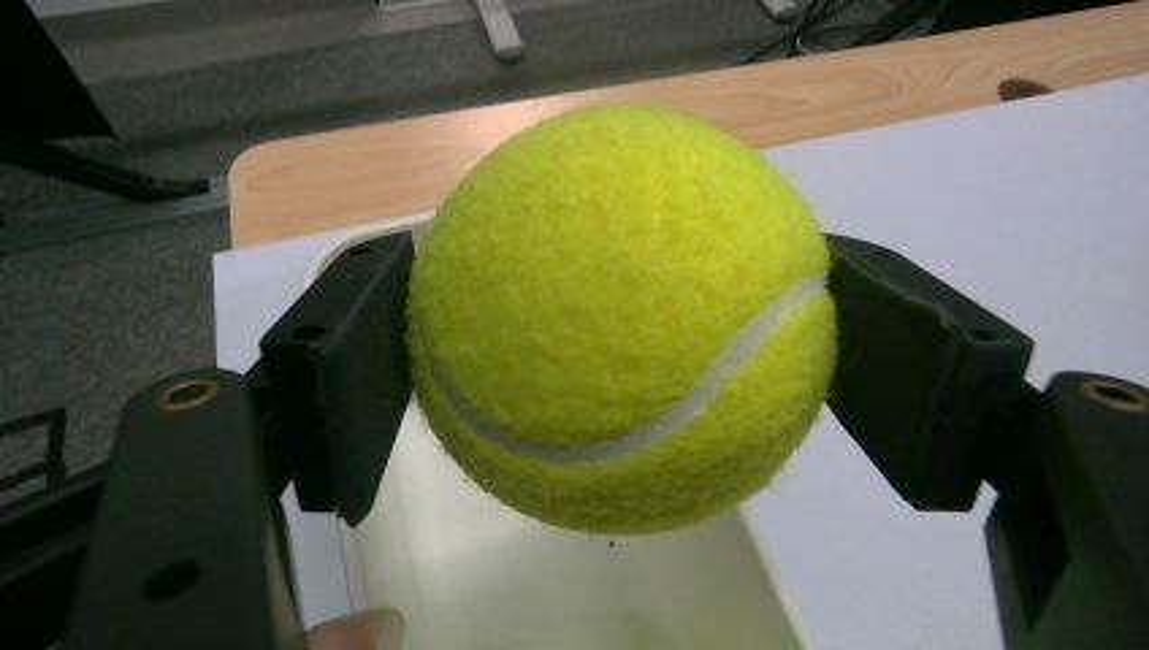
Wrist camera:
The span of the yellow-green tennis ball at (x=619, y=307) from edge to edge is 5.4 cm.
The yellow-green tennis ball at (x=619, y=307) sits 6.1 cm from the camera.
